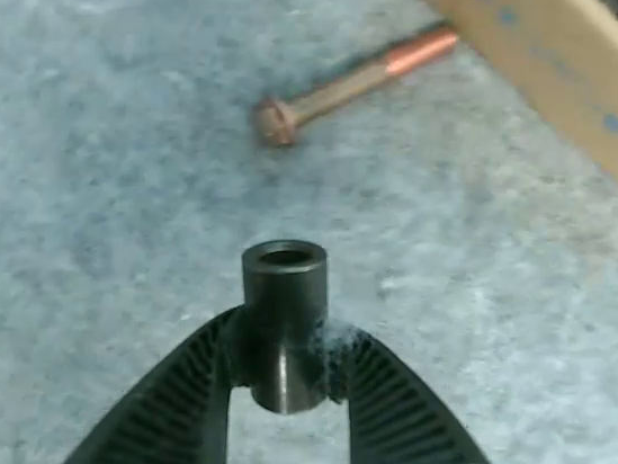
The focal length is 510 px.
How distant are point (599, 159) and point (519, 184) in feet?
0.088

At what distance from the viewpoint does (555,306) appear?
6.84 inches

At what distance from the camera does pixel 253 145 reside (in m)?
0.176

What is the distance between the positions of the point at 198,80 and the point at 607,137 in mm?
135

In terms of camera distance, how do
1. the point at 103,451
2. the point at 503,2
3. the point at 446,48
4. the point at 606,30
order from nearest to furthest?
the point at 103,451, the point at 606,30, the point at 503,2, the point at 446,48

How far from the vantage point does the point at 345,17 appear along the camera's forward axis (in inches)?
6.95

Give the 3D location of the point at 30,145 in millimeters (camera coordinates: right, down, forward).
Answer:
(-95, -30, 177)

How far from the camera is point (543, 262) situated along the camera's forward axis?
0.174m

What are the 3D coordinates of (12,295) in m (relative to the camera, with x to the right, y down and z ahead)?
(-0.101, 0.022, 0.176)

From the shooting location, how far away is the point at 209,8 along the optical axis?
6.97 inches

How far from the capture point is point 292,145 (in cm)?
17.5

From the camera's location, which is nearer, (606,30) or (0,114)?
(606,30)

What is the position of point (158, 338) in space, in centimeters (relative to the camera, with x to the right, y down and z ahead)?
(-5.2, 3.6, 17.5)

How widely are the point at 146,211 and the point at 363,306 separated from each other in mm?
81

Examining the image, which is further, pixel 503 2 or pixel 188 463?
pixel 503 2

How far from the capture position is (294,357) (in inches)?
3.99

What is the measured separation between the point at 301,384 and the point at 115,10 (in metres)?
0.146

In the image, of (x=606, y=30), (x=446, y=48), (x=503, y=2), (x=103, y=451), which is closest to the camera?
(x=103, y=451)

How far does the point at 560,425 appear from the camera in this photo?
173mm

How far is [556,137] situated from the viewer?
17.5cm

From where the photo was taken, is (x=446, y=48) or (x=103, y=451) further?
(x=446, y=48)

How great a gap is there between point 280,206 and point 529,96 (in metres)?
0.093

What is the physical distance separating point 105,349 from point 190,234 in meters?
0.049
